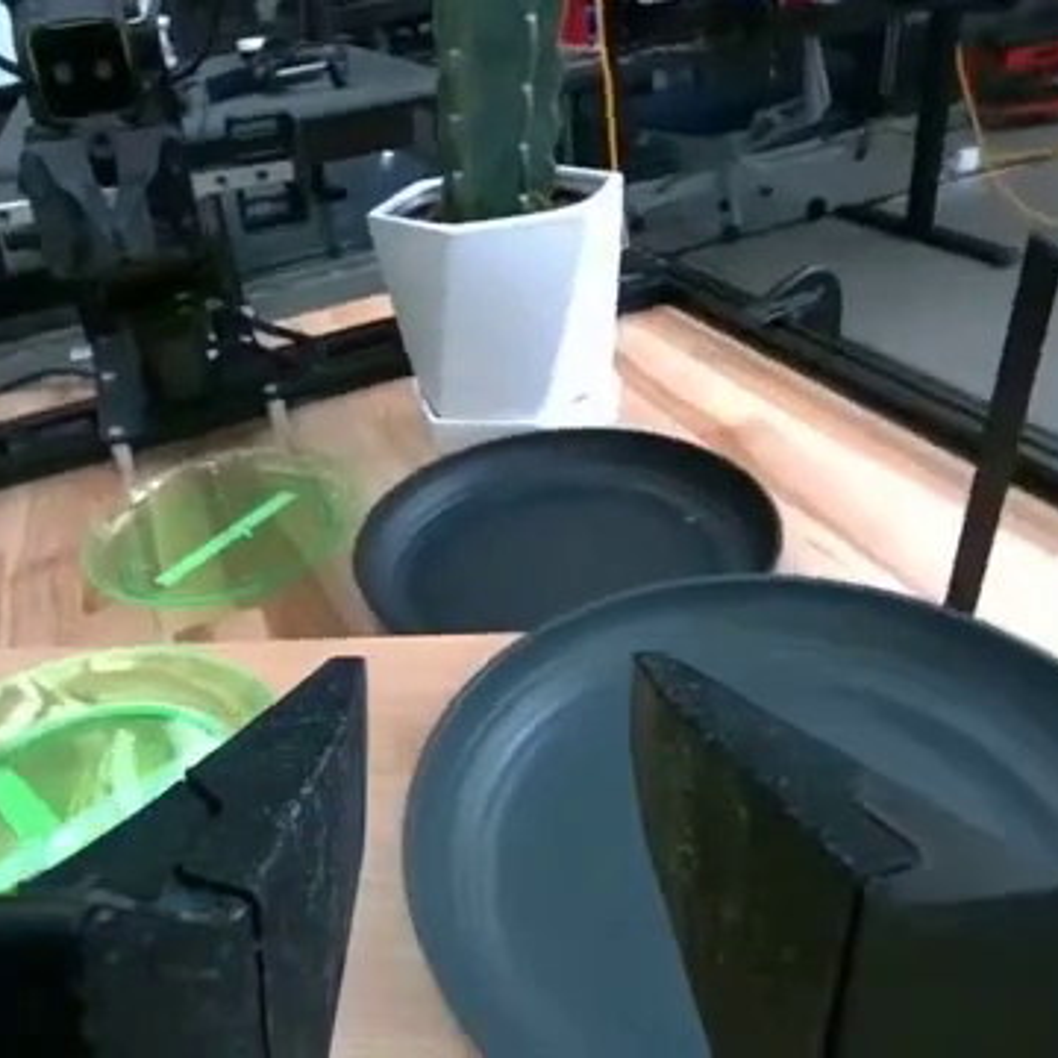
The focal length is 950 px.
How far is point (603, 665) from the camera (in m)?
0.313
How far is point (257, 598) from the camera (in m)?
0.486
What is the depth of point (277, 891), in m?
0.063
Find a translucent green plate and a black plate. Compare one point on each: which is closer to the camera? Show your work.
Translucent green plate: pixel (19, 777), depth ≈ 33.2 cm
Black plate: pixel (553, 518), depth ≈ 49.6 cm
Comparison: 33.2 < 49.6
Answer: translucent green plate
